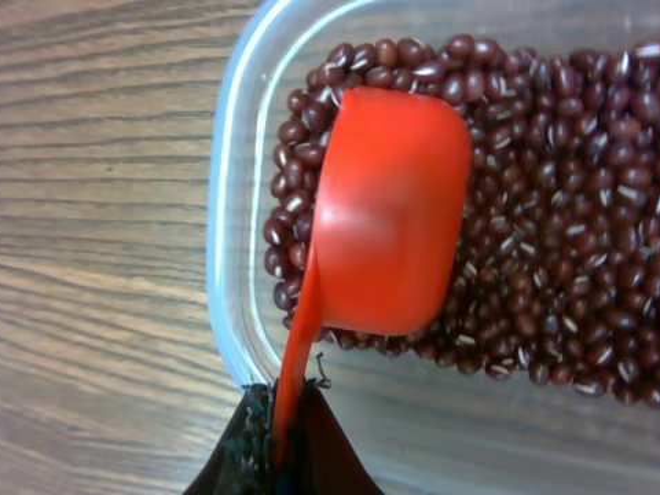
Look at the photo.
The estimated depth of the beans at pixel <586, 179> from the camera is 13.1 centimeters.
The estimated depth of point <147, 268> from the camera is 18.3 centimeters.
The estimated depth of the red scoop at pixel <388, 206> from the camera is 9.4 centimeters.
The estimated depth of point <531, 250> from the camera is 13.9 centimeters.
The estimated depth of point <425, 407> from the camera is 16.9 centimeters.
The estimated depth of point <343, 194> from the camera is 9.3 centimeters.
